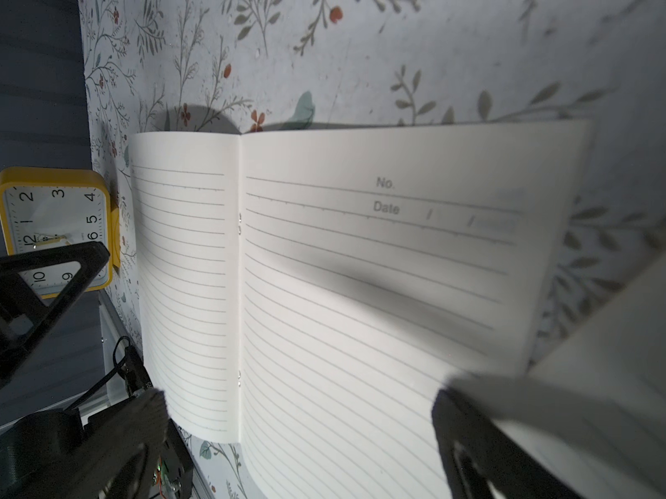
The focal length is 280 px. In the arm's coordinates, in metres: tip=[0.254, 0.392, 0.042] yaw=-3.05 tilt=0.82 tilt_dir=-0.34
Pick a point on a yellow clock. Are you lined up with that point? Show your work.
Yellow clock: at (53, 229)
Where the gripper would land if lowered straight down: (358, 363)
Error right in the picture ≈ -0.378 m
Error up in the picture ≈ 0.030 m
Picture right, in the arm's axes = (cos(yaw), sin(yaw)) = (cos(-3.05), sin(-3.05)) = (-0.996, -0.091)
Picture up, in the arm's axes = (-sin(yaw), cos(yaw)) = (0.091, -0.996)
Move = error right * picture right + error up * picture up = -0.378 * (-0.996, -0.091) + 0.030 * (0.091, -0.996) = (0.379, 0.005) m
Target = tip + move = (0.254, 0.392) + (0.379, 0.005) = (0.633, 0.397) m
Distance to move = sqrt(0.379^2 + 0.005^2) = 0.379 m
Lined up (within 0.02 m)? 0.379 >= 0.02, so no
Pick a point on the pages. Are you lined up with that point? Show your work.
Pages: at (349, 280)
Where the gripper would land if lowered straight down: (358, 363)
Error right in the picture ≈ -0.006 m
Error up in the picture ≈ 0.033 m
Picture right, in the arm's axes = (cos(yaw), sin(yaw)) = (cos(-3.05), sin(-3.05)) = (-0.996, -0.091)
Picture up, in the arm's axes = (-sin(yaw), cos(yaw)) = (0.091, -0.996)
Move = error right * picture right + error up * picture up = -0.006 * (-0.996, -0.091) + 0.033 * (0.091, -0.996) = (0.009, -0.032) m
Target = tip + move = (0.254, 0.392) + (0.009, -0.032) = (0.263, 0.360) m
Distance to move = sqrt(0.009^2 + (-0.032)^2) = 0.033 m
Lined up (within 0.02 m)? 0.033 >= 0.02, so no
